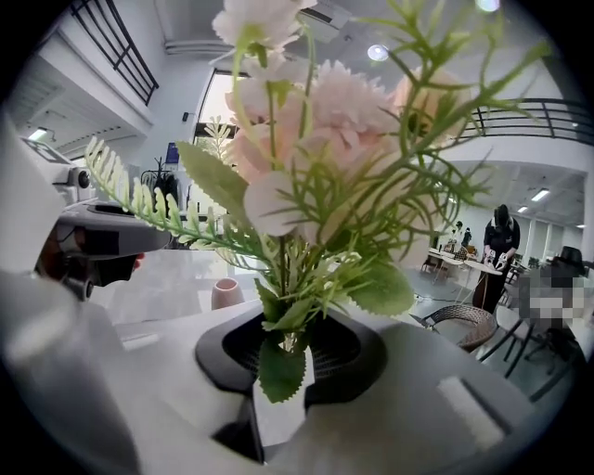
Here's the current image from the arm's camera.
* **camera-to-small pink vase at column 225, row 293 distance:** 172 millimetres
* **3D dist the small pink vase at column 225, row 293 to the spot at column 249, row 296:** 213 millimetres
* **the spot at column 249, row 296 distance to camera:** 360 millimetres
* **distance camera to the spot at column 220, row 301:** 170 millimetres
